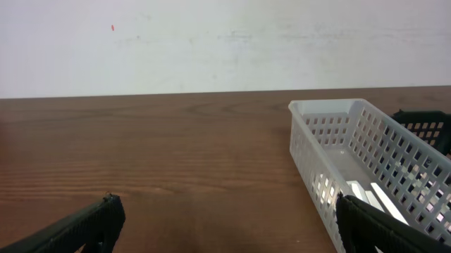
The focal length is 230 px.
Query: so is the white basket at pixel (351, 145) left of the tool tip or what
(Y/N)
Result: N
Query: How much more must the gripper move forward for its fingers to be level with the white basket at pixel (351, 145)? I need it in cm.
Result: 26.9 centimeters.
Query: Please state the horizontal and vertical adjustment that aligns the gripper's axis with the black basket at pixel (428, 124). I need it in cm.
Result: In the tool frame, pointing the fingers straight at the black basket at pixel (428, 124) calls for a shift of 31.5 centimeters to the right and 8.0 centimeters down.
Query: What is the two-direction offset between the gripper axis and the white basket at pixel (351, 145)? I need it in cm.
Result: Move the gripper 21.4 centimeters to the right and 12.9 centimeters down.
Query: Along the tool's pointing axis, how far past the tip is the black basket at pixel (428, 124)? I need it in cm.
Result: 25.1 centimeters.
